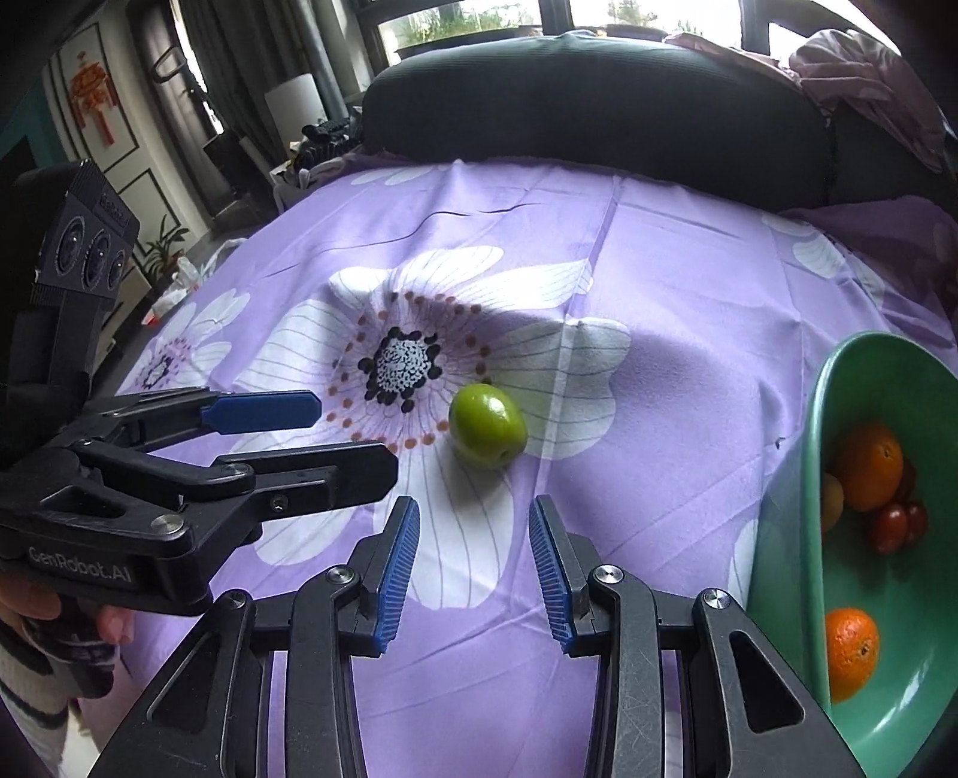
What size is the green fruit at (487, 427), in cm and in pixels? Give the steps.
Real size ≈ 3.9 cm
Edge pixels: (474, 382), (500, 468)
Size in the image = √((500 − 474)² + (468 − 382)²) = 90 px
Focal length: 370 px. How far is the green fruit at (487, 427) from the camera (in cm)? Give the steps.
Depth = focal length × real size / size in the image = 370 × 3.9 / 90 = 16.0 cm
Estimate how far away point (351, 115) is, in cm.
51.1
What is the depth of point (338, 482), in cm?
9.0
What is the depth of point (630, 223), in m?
0.27
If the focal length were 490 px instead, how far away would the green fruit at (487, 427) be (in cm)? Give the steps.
Depth = focal length × real size / size in the image = 490 × 3.9 / 90 = 21.2 cm
